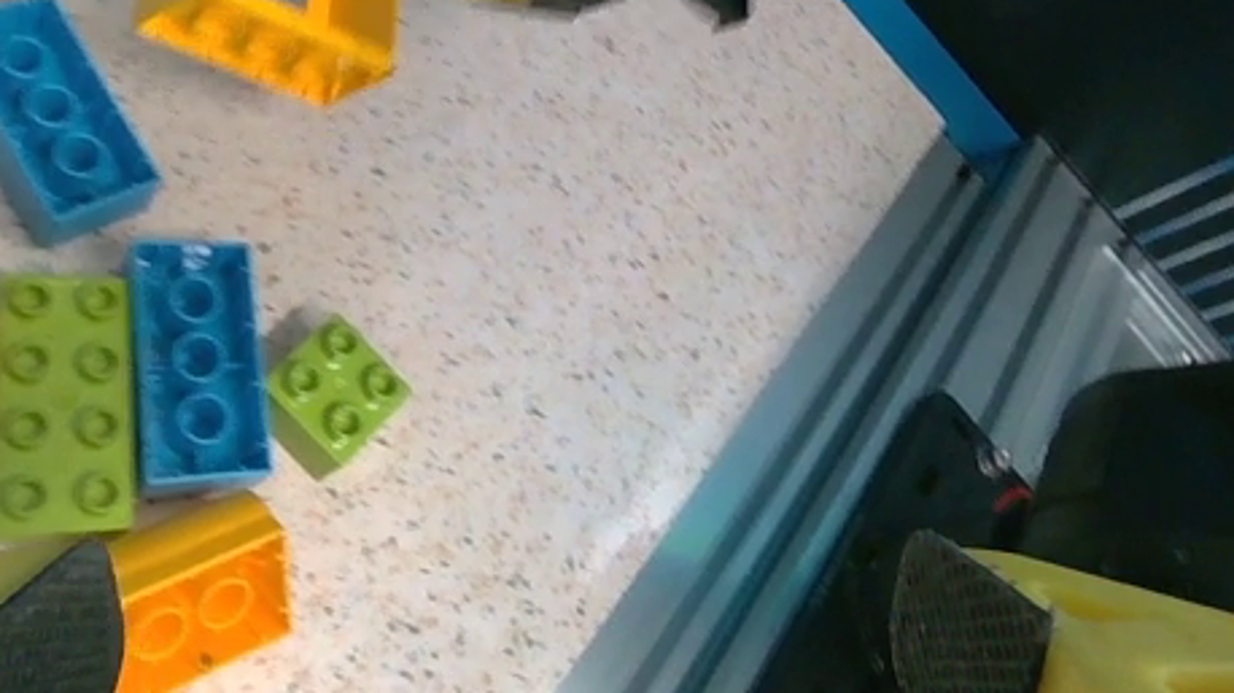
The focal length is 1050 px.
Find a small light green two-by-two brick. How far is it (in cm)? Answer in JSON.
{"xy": [335, 389], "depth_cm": 28.6}
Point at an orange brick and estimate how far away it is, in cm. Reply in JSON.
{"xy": [200, 591], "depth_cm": 23.8}
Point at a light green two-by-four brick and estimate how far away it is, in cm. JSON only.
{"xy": [60, 400], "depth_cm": 24.9}
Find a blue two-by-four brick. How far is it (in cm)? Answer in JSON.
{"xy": [195, 359], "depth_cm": 27.4}
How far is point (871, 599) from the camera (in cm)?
34.8
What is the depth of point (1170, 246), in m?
0.553
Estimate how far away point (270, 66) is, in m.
0.283
